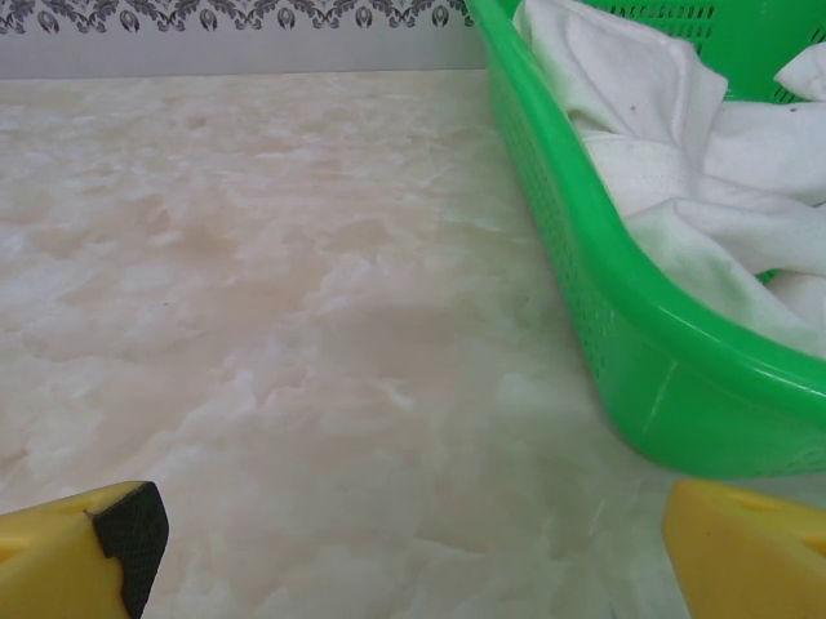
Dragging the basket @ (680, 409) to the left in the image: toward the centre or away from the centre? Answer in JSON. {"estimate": "toward the centre"}
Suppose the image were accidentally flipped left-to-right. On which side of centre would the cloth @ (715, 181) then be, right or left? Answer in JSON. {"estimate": "left"}
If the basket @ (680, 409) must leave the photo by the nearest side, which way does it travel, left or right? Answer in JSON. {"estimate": "right"}
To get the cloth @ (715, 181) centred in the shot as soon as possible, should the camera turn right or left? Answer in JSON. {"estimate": "right"}
